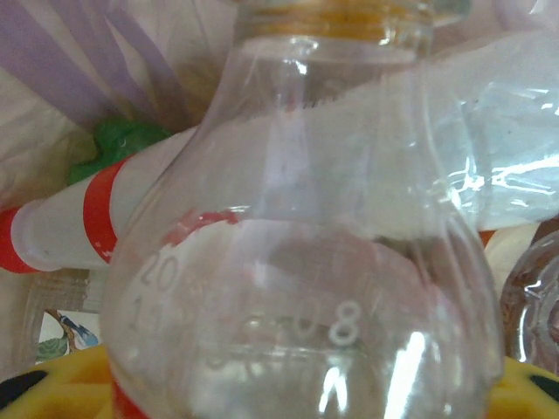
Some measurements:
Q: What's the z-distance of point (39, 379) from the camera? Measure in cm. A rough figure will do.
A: Approximately 6 centimeters.
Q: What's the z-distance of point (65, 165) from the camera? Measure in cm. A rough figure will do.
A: Approximately 27 centimeters.
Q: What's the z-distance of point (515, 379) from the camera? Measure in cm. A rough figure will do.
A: Approximately 6 centimeters.
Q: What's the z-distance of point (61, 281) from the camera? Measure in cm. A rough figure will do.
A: Approximately 27 centimeters.
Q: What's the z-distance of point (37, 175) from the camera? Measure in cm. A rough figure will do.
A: Approximately 26 centimeters.
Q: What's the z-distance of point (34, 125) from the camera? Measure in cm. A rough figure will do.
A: Approximately 26 centimeters.
